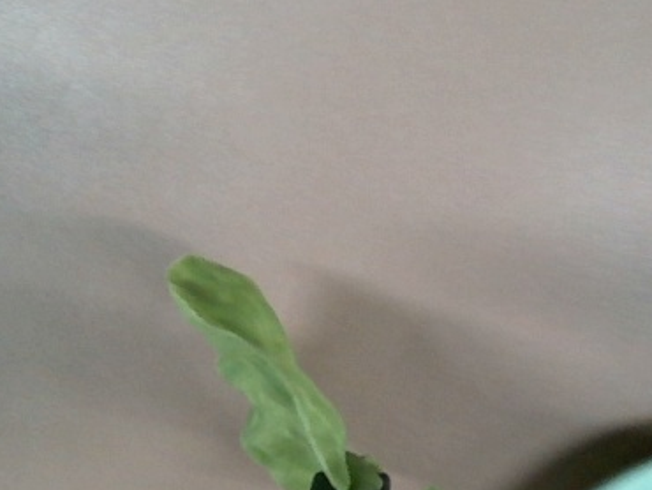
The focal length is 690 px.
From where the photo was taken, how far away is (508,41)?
0.757ft

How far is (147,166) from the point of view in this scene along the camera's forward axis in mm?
248

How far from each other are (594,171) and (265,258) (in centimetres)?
12.1

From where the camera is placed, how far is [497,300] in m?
0.24

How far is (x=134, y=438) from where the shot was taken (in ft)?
0.86

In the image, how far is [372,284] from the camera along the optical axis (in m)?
0.25

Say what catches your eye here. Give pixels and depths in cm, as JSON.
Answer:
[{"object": "green lettuce", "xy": [274, 374], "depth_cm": 14.6}]

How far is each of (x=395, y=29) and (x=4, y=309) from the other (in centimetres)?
17.2

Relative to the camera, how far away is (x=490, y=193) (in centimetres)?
23.8

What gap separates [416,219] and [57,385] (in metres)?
0.15

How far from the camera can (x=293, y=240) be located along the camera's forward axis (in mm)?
246

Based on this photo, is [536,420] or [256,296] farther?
[536,420]

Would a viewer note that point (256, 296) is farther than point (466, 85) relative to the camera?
No

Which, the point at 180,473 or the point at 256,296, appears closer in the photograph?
the point at 256,296

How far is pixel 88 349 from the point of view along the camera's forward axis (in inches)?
10.18

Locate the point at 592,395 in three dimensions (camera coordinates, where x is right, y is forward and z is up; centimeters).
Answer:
(10.0, 24.4, -5.6)

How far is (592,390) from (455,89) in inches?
4.77

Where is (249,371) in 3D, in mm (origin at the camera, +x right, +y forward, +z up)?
(-16, 150, -28)
